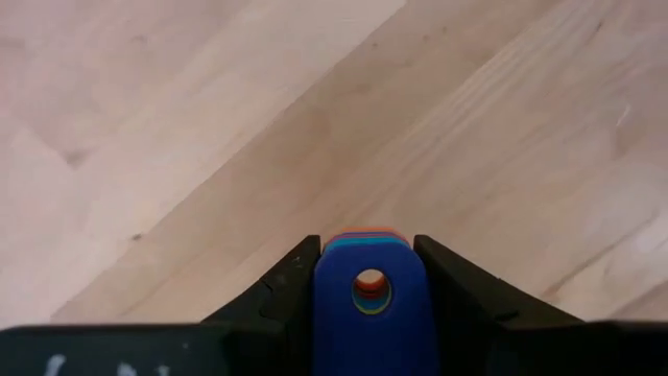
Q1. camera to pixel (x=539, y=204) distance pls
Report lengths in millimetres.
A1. It's about 195 mm away.

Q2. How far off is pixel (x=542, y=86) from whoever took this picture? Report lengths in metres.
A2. Roughly 0.175 m.

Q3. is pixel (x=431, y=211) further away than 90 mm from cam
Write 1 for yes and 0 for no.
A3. 1

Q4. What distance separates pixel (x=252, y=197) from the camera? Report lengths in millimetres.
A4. That's 182 mm.

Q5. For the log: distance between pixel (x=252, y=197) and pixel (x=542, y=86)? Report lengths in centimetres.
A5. Best guess: 16.4 cm.

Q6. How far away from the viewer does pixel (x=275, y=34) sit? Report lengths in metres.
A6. It's roughly 0.159 m from the lens.

